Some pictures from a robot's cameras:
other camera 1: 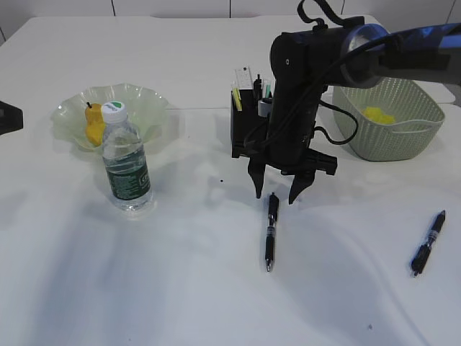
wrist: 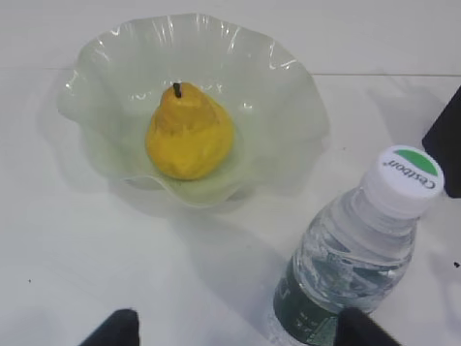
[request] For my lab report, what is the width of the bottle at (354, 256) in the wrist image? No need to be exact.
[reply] 2 in
